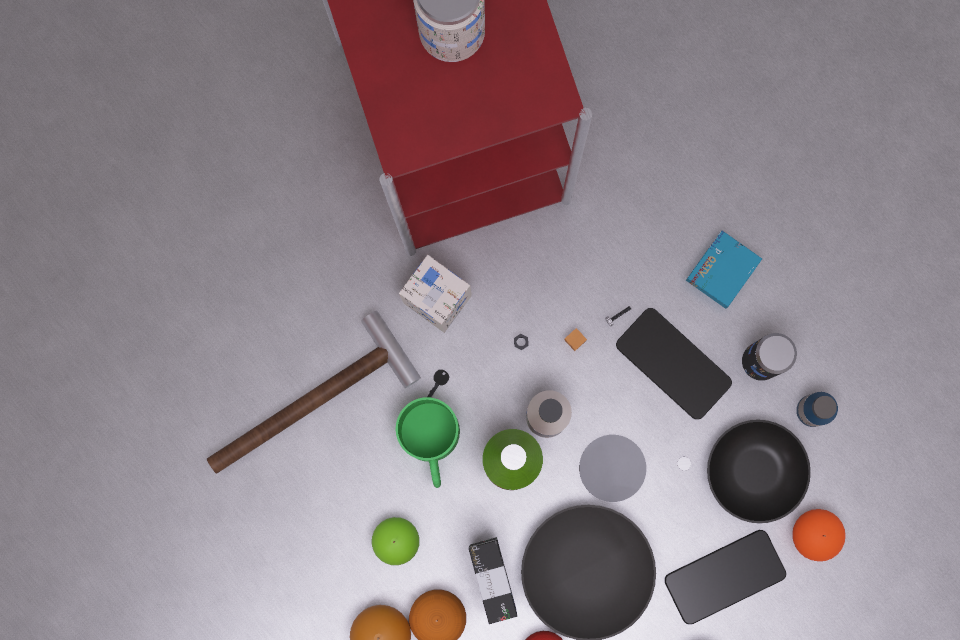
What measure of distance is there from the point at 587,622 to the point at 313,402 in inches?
18.57

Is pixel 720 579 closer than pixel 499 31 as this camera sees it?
No

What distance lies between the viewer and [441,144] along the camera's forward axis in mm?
1816

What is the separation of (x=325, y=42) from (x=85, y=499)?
2.335 feet

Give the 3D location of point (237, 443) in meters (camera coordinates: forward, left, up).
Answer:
(2.289, 0.327, -0.167)

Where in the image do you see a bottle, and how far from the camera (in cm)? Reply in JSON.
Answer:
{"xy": [817, 409], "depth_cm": 222.0}

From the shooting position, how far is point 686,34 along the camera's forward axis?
2366 millimetres

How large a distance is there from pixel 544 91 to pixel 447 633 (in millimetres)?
775

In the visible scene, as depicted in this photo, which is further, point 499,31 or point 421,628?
point 421,628

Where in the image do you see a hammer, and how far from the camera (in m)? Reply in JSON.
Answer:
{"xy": [325, 392], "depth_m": 2.293}

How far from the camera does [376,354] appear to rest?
7.541 ft

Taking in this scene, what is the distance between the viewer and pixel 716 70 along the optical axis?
2360 mm

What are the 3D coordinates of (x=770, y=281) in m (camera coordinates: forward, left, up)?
(2.329, -0.399, 0.053)

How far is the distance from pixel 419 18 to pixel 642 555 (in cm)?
87.6

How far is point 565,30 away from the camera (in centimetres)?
236.8

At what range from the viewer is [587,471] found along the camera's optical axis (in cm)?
230.0

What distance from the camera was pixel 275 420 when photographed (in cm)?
229.1

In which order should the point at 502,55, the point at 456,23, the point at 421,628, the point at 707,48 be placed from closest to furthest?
the point at 456,23
the point at 502,55
the point at 421,628
the point at 707,48

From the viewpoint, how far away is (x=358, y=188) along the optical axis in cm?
234.8
